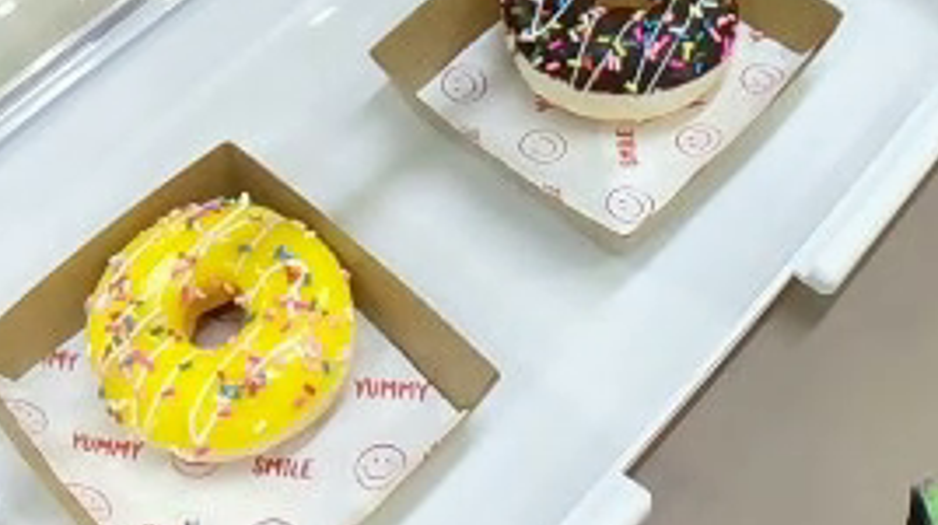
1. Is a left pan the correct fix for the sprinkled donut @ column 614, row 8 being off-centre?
no
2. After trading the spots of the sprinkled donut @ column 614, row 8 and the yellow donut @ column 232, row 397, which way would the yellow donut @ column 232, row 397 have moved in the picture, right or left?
right
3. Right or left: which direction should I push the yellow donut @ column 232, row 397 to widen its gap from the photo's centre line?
left
